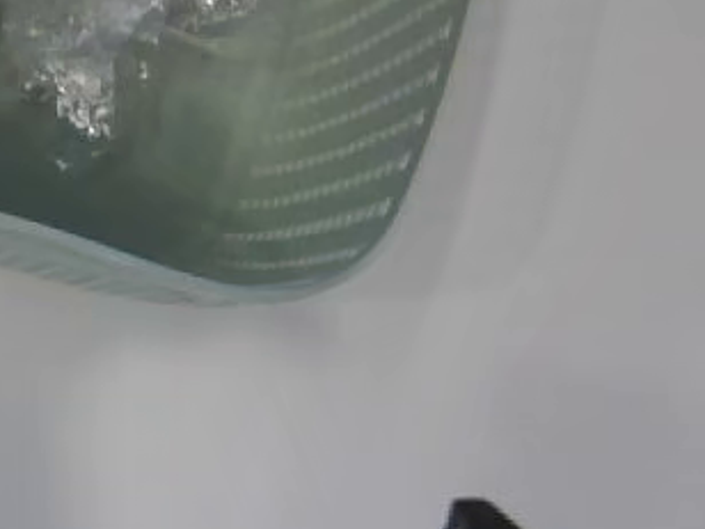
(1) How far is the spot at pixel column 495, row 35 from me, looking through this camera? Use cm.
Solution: Around 38cm.
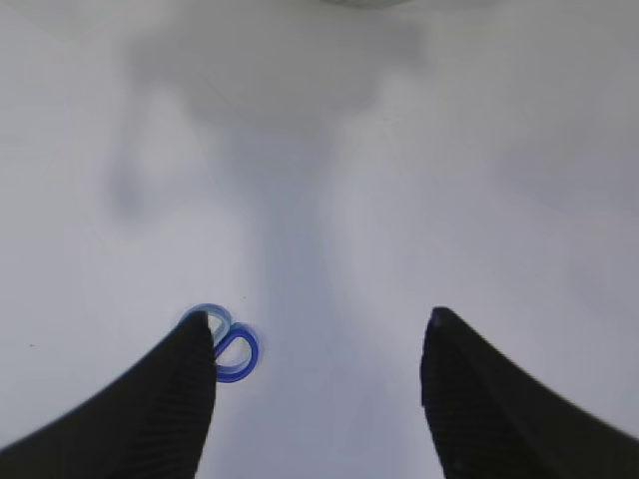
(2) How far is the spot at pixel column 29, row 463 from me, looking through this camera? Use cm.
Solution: Around 6cm.
